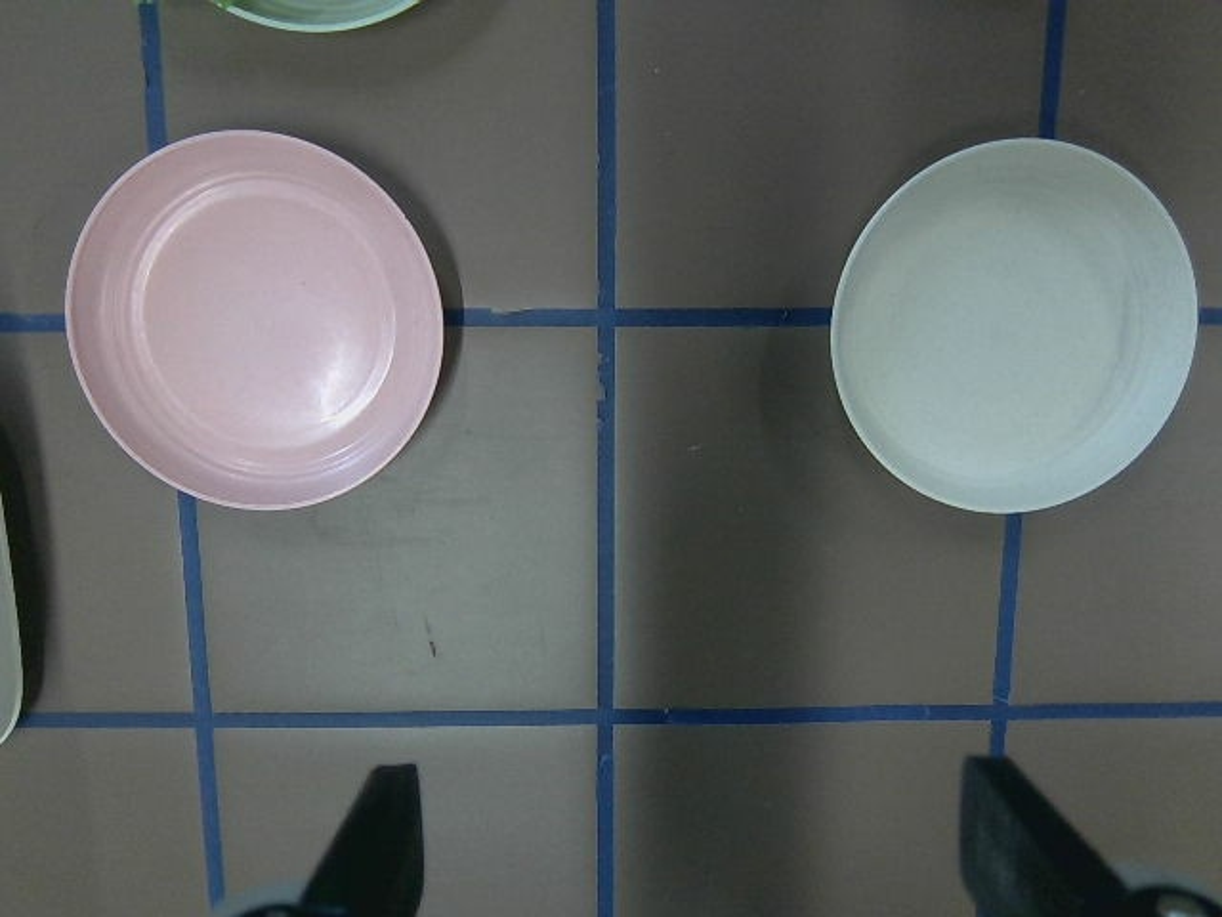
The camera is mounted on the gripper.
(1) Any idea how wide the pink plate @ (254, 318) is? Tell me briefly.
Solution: I'd put it at 20.1 centimeters.
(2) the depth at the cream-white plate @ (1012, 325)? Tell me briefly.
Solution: The camera is 49.9 centimeters from the cream-white plate @ (1012, 325).
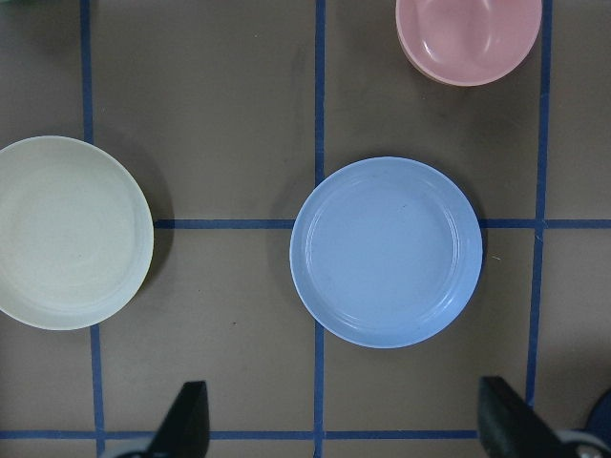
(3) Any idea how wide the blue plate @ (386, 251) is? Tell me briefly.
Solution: I'd put it at 20.4 centimeters.
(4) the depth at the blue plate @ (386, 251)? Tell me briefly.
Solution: The camera is 48.4 centimeters from the blue plate @ (386, 251).
